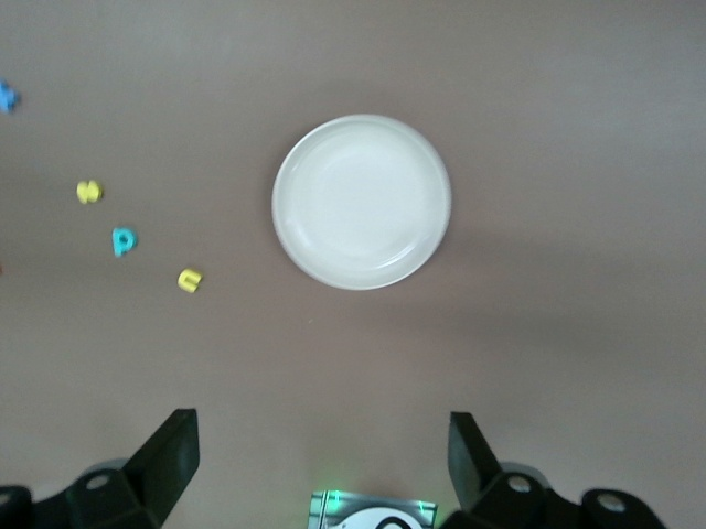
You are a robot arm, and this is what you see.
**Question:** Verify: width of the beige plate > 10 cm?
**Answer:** yes

